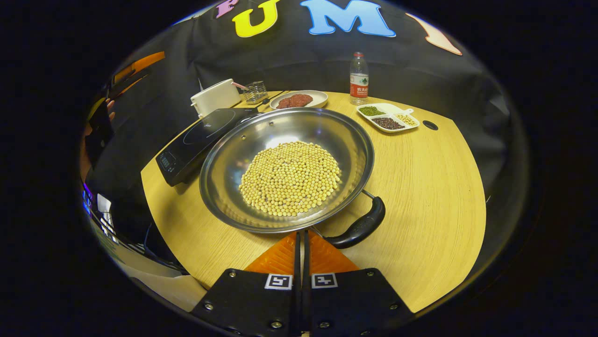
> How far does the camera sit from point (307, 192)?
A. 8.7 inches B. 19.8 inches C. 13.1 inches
A
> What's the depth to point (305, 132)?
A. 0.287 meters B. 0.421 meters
A
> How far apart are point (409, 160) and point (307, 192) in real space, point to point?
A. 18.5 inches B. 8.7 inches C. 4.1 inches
B
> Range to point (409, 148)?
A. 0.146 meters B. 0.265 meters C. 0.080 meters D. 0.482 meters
B
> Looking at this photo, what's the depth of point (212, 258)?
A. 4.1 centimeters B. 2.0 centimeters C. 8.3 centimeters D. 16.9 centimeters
D
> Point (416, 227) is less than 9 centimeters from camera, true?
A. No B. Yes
A
